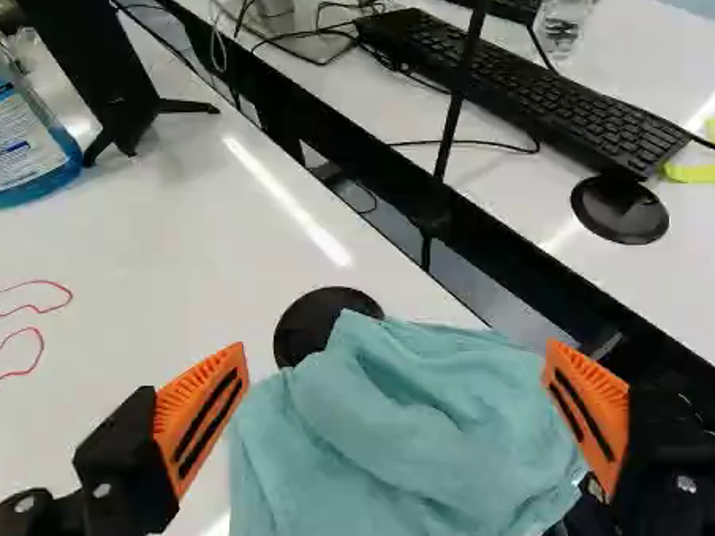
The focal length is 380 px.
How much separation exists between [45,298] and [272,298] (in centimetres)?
19.3

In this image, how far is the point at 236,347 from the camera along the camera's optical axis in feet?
0.595

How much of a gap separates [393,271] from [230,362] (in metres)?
0.186

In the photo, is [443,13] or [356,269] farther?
[443,13]

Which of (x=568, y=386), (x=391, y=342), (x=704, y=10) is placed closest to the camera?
(x=568, y=386)

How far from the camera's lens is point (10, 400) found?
292 millimetres

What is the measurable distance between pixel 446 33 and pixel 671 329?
0.463 metres

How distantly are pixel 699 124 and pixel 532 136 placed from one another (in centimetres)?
20.6

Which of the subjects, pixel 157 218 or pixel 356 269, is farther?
pixel 157 218

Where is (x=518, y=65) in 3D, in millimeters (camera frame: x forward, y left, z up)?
(458, -203, 256)

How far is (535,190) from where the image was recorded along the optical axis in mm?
364

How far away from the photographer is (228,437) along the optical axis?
0.867ft

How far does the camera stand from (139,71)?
1.205ft

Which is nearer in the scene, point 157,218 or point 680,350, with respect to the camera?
point 680,350

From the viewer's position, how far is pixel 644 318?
0.908 ft

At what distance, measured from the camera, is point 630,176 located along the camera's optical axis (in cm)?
33.1

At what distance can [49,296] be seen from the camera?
0.343 m

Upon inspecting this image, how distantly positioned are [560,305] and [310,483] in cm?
25.8

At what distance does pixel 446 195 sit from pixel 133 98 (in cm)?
31.0

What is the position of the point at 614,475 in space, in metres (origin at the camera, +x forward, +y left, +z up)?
(0.111, -0.081, -0.066)

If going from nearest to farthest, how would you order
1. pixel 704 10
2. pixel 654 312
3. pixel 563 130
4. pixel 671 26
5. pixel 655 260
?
pixel 654 312 < pixel 655 260 < pixel 563 130 < pixel 671 26 < pixel 704 10

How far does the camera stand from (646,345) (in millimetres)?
284

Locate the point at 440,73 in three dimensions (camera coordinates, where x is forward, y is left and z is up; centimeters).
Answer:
(46.5, -10.5, 24.4)
